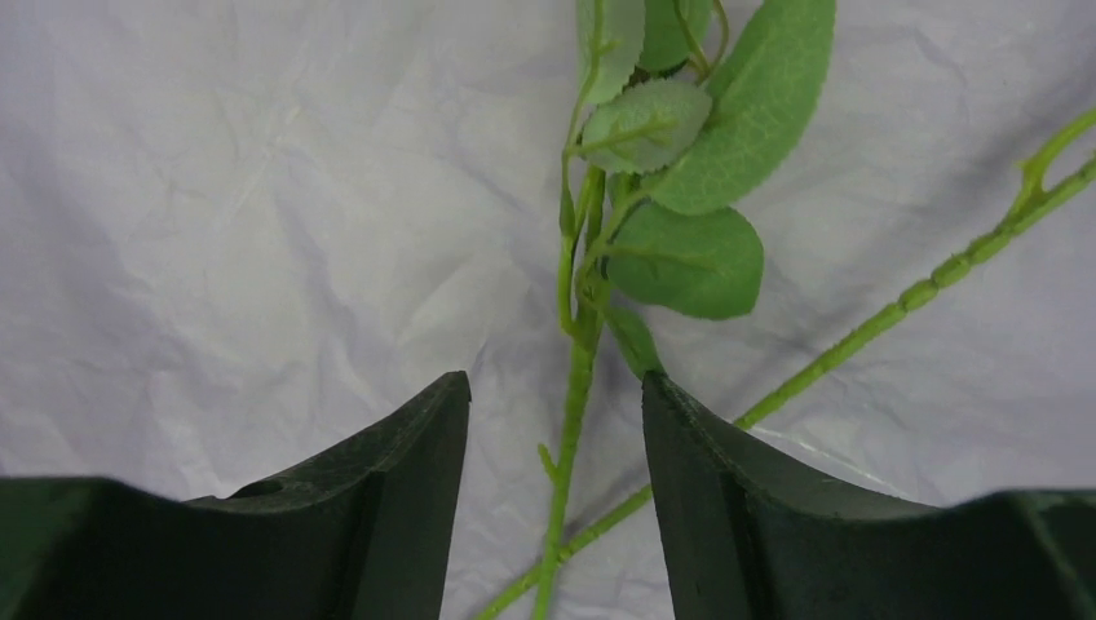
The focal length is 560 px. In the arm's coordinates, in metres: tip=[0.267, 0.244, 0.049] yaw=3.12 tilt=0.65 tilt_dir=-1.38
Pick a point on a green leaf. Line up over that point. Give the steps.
Green leaf: pixel (686, 261)
Going straight down, the gripper lands at: (563, 391)
Offset right in the picture ≈ 0.033 m
Offset up in the picture ≈ 0.043 m
Picture right, in the arm's axes = (cos(yaw), sin(yaw)) = (cos(3.12), sin(3.12)) = (-1.000, 0.022)
Picture up, in the arm's axes = (-sin(yaw), cos(yaw)) = (-0.022, -1.000)
Move = offset right × picture right + offset up × picture up = 0.033 × (-1.000, 0.022) + 0.043 × (-0.022, -1.000) = (-0.034, -0.042) m
Goal = tip + move = (0.267, 0.244) + (-0.034, -0.042) = (0.233, 0.202) m
Distance to move = √((-0.034)² + (-0.042)²) = 0.054 m
Lined up before the move (within 0.02 m)? 0.054 ≥ 0.02, so no
